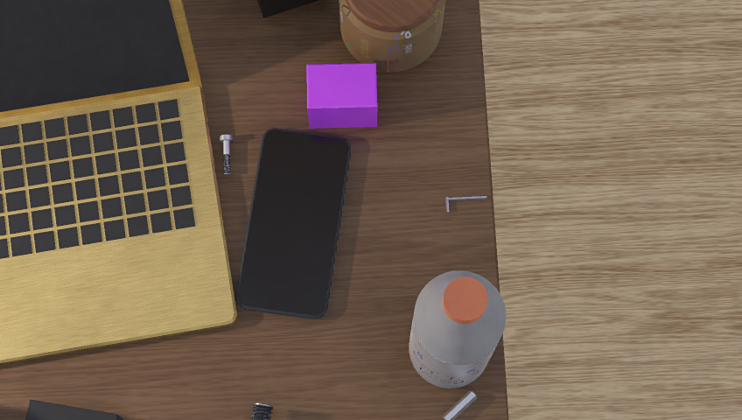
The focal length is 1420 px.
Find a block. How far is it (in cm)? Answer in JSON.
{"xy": [342, 95], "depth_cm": 113.8}
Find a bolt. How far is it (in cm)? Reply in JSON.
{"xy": [227, 143], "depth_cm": 117.4}
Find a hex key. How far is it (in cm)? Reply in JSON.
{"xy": [461, 199], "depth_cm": 116.7}
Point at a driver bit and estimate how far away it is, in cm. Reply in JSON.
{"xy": [460, 406], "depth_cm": 111.8}
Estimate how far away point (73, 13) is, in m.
1.084
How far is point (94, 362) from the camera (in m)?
1.133
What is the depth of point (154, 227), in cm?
115.0
